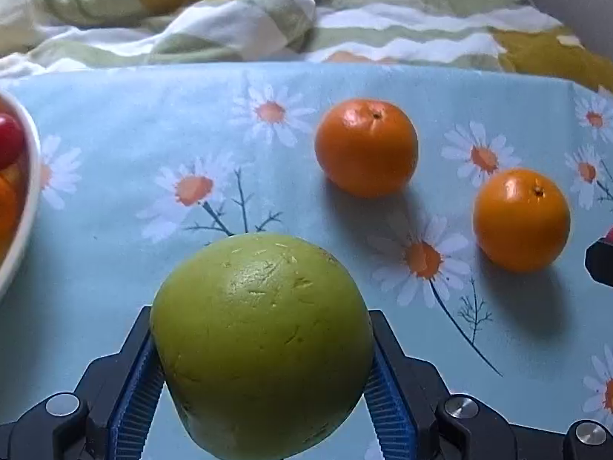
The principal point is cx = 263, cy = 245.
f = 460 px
In inches, what is the displacement from the camera's optical center to the green apple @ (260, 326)? Use the axes x right, y down, z forward.

[0.0, 0.9, 3.1]

